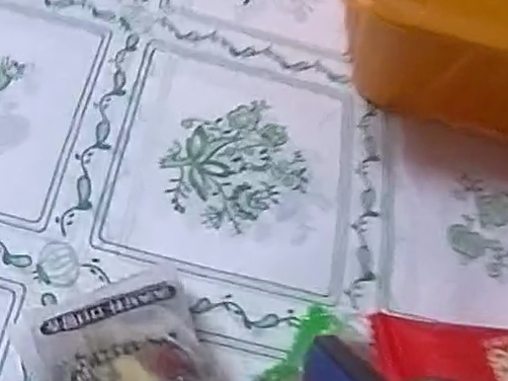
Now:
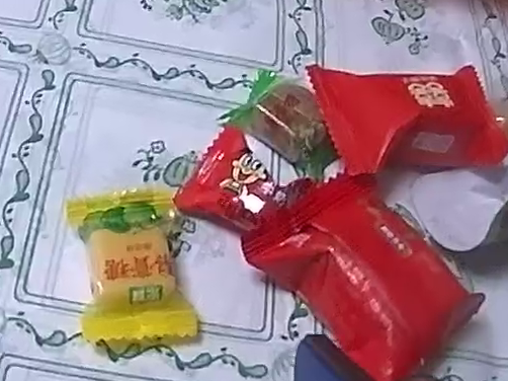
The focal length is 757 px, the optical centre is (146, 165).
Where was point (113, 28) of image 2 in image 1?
[134, 239]
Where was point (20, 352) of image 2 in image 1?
out of view
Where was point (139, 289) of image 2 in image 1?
out of view
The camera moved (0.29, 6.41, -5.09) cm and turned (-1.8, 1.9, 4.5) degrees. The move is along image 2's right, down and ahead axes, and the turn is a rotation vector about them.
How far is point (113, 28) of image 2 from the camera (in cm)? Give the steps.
Match in image 1: (134, 239)
Lens distortion: small
With the camera's turn undone = (134, 239) rotated by (1.8, -1.9, -4.5) degrees = (114, 217)
Disparity in y = 217 - 28 = 189 px
Pixels from centre = 217 - 165 = 52 px
Depth = (focal length · move down - pixels from centre · move ahead) / disparity = (757 · 6.41 - 52 · (-5.09)) / 189 = (4852.37 - (-264.68)) / 189 = 5117.05 / 189 = 27.1 cm
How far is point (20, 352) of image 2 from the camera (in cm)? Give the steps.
Match in image 1: out of view, so can't triangulate
Depth ≈ 20.3 cm
